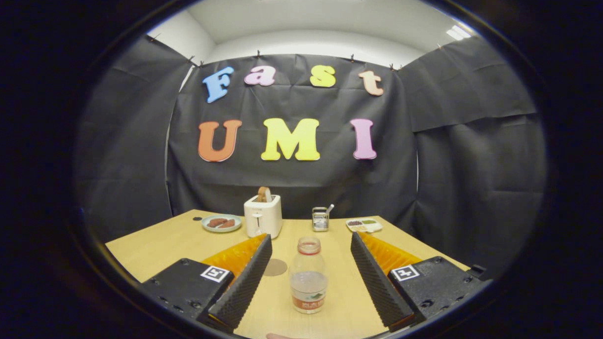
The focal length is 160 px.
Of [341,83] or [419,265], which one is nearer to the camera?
[419,265]

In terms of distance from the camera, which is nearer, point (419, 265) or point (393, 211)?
point (419, 265)

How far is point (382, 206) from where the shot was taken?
92.6 centimetres

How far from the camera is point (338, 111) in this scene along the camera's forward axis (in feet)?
3.219

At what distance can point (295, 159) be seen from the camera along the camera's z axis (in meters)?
0.939

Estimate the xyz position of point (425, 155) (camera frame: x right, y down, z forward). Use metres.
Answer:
(0.836, -0.117, 0.855)

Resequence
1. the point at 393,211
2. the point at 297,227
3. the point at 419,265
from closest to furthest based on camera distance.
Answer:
the point at 419,265 → the point at 297,227 → the point at 393,211

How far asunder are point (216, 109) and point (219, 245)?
101.3 cm

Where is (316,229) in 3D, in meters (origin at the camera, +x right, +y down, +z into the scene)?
(0.060, 0.280, 0.618)

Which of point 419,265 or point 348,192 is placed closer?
point 419,265

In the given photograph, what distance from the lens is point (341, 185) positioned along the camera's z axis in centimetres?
92.8

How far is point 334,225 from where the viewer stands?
65.9 centimetres

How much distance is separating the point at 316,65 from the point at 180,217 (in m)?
1.492

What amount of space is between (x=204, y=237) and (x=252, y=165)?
55.3 cm

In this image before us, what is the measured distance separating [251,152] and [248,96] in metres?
0.471

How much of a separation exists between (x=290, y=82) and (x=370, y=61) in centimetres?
81.6

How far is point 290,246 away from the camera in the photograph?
0.483 meters

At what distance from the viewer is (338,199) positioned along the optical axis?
928mm

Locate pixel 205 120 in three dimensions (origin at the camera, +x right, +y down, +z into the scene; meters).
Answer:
(-0.699, -0.409, 0.970)

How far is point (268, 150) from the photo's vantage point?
0.944m

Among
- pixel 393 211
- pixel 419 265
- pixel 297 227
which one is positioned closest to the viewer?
pixel 419 265

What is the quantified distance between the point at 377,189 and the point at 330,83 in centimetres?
90.2

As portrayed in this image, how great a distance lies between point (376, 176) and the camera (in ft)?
3.072
